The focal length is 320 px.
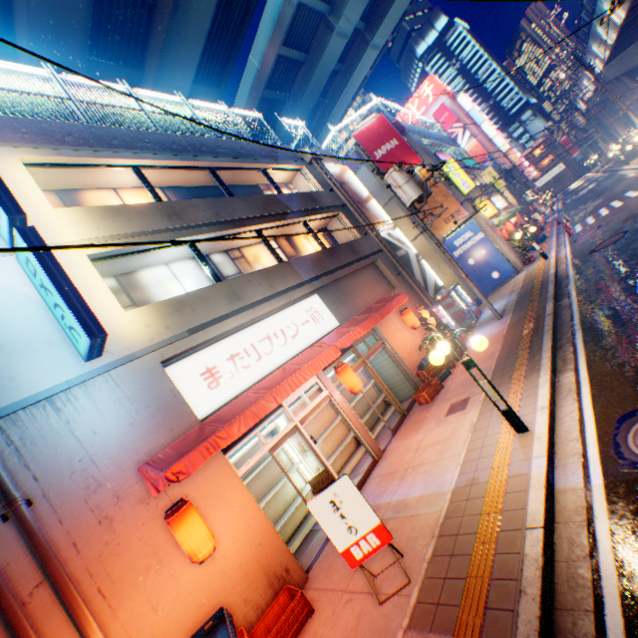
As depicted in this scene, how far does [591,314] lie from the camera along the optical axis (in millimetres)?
8773

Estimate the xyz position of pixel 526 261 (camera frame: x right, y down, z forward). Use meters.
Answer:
(13.36, -3.68, 20.50)

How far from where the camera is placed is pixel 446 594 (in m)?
4.08

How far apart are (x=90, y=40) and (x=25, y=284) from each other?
19148 millimetres

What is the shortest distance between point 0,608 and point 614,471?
803 cm

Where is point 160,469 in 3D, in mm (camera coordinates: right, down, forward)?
(-2616, 2484, 5281)

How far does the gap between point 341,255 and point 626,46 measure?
4103 centimetres

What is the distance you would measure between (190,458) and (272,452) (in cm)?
251

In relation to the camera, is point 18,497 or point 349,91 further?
point 349,91

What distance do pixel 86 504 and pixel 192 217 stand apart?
7604 millimetres

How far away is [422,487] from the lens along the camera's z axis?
6.52 meters

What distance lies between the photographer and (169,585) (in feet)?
17.0

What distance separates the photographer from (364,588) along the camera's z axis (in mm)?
5129

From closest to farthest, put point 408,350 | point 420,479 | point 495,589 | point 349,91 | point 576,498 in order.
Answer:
1. point 495,589
2. point 576,498
3. point 420,479
4. point 408,350
5. point 349,91

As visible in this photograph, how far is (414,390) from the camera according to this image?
1233cm

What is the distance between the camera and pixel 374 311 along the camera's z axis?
11789 mm

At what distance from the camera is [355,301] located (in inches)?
507

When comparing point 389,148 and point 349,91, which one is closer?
point 389,148

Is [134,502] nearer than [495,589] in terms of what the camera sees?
No

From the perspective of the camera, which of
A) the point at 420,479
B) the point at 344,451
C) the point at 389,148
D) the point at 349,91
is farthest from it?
the point at 349,91

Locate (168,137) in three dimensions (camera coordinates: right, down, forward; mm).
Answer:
(-5210, -6318, 11078)

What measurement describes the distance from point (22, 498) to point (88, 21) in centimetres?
2283

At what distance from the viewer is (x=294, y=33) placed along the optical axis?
2519cm
